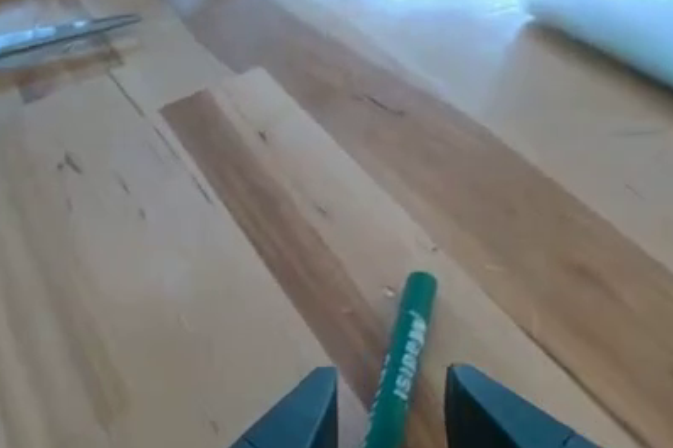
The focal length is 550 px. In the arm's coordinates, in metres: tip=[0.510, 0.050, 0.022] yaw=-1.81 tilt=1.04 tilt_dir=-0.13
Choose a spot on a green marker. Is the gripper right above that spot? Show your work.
Green marker: at (388, 409)
Spot straight below the gripper: (397, 425)
Error right in the picture: about -0.002 m
Error up in the picture: about 0.004 m
Picture right, in the arm's axes = (cos(yaw), sin(yaw)) = (cos(-1.81), sin(-1.81)) = (-0.237, -0.972)
Picture up, in the arm's axes = (-sin(yaw), cos(yaw)) = (0.972, -0.237)
Move = error right * picture right + error up * picture up = -0.002 * (-0.237, -0.972) + 0.004 * (0.972, -0.237) = (0.004, 0.001) m
Goal = tip + move = (0.510, 0.050) + (0.004, 0.001) = (0.514, 0.051) m
Distance to move = sqrt(0.004^2 + 0.001^2) = 0.004 m
Lined up (within 0.02 m)? 0.004 < 0.02, so yes
